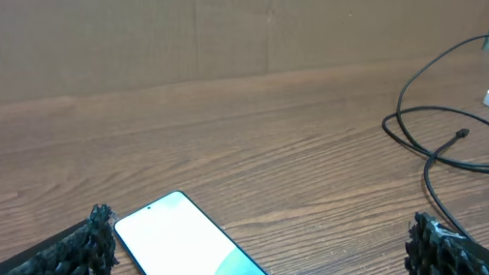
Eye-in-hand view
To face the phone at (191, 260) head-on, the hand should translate 63 mm left and 152 mm down.
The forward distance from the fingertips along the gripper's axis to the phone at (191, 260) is 117 mm.
